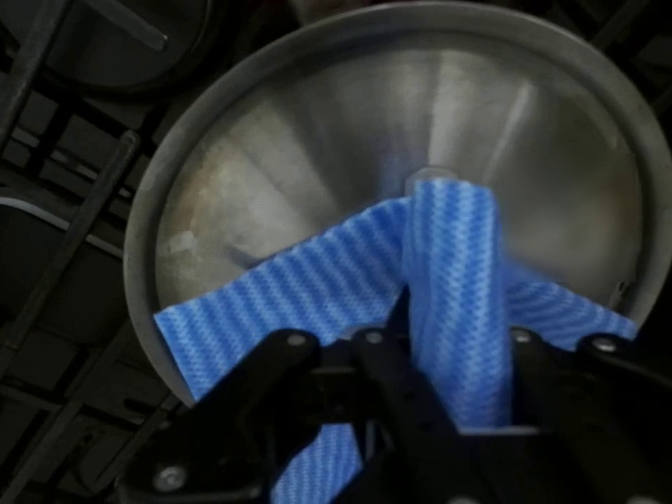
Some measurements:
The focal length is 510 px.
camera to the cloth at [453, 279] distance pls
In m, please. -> It's roughly 0.133 metres from the lens.
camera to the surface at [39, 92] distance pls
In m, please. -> It's roughly 0.271 metres from the lens.
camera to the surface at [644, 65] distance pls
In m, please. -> It's roughly 0.269 metres from the lens.
